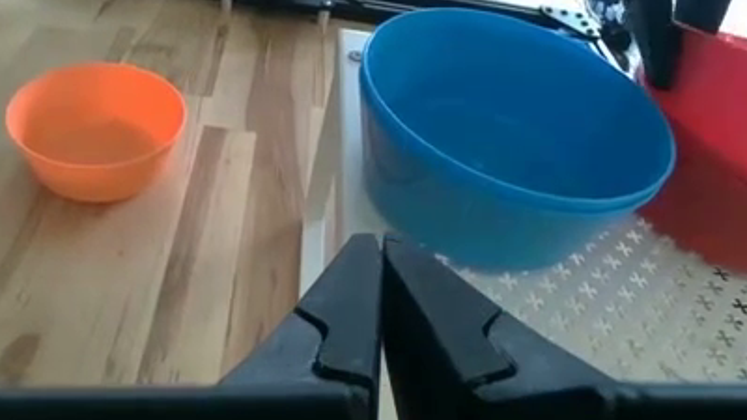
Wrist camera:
(1) To bring the white platform to the middle of the view, should the image content be dragged right or left?
Solution: left
(2) If the goal is to get the blue bowl @ x=521, y=152 farther from the photo's vertical midline, should I tap its left or right side?
Solution: left
